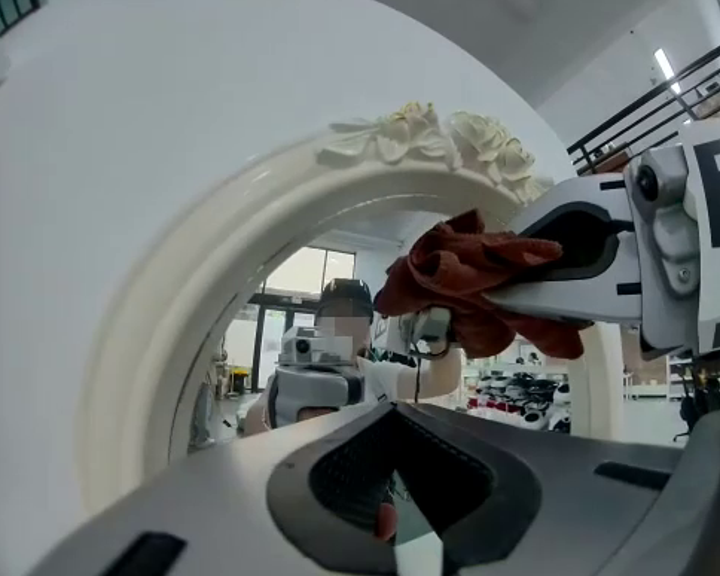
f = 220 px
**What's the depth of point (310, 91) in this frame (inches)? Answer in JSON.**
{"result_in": 5.8}

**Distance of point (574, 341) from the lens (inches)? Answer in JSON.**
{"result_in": 4.2}

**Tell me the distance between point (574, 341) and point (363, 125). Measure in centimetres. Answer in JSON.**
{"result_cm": 20.5}

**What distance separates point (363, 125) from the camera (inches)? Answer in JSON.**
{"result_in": 5.4}

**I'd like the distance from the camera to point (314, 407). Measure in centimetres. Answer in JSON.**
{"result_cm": 18.0}

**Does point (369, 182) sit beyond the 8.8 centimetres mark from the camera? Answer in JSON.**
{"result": true}

